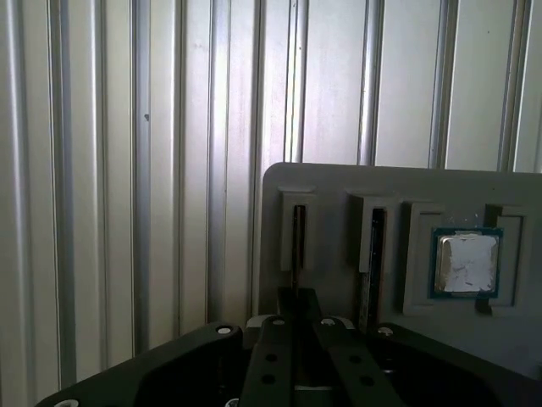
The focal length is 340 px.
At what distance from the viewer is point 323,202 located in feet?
0.551

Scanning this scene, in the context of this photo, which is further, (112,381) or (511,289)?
(511,289)

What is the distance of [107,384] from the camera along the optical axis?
79 millimetres

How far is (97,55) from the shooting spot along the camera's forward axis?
0.167 meters

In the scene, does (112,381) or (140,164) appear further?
(140,164)

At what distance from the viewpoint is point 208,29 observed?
16.8 centimetres

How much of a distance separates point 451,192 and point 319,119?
7.7 centimetres

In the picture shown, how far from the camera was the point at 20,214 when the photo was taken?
0.173m

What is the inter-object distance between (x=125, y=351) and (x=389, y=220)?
0.155m

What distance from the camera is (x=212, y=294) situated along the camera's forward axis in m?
0.182

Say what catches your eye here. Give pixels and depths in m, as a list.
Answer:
- grey holder plate [339,181]: 0.168 m
- ram [298,242]: 0.164 m
- square silver processor chip [465,264]: 0.165 m

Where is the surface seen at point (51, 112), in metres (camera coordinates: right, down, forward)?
(-0.112, -0.048, 0.168)

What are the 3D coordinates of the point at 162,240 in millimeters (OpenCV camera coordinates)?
(-58, 17, 177)

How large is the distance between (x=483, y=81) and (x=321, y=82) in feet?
0.285

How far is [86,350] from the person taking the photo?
0.182m

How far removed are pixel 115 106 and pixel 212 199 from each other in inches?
2.69

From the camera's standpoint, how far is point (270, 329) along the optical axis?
111 millimetres

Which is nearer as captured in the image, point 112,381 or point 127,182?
point 112,381
